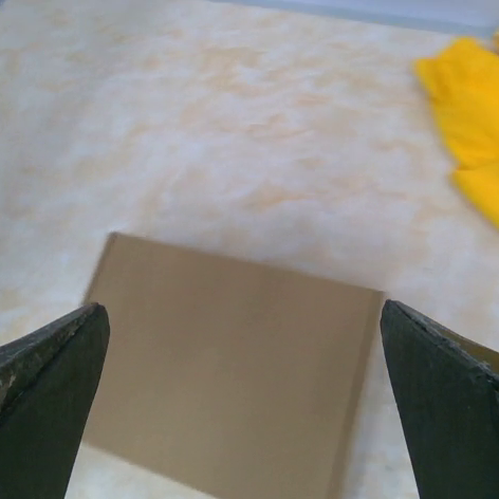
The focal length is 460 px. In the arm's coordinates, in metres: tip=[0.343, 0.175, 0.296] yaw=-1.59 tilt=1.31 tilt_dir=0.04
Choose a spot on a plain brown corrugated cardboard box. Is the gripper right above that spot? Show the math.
Plain brown corrugated cardboard box: at (226, 401)
Where the gripper would land: (315, 394)
Gap right in the picture ≈ -0.069 m
Gap up in the picture ≈ -0.003 m
Picture right, in the arm's axes = (cos(yaw), sin(yaw)) = (cos(-1.59), sin(-1.59)) = (-0.019, -1.000)
Picture up, in the arm's axes = (-sin(yaw), cos(yaw)) = (1.000, -0.019)
Move = gap right · picture right + gap up · picture up = -0.069 · (-0.019, -1.000) + (-0.003) · (1.000, -0.019) = (-0.002, 0.069) m
Target = tip + move = (0.343, 0.175) + (-0.002, 0.069) = (0.341, 0.244) m
Distance to move = √((-0.002)² + 0.069²) = 0.069 m
Lined up (within 0.02 m)? 0.069 ≥ 0.02, so no
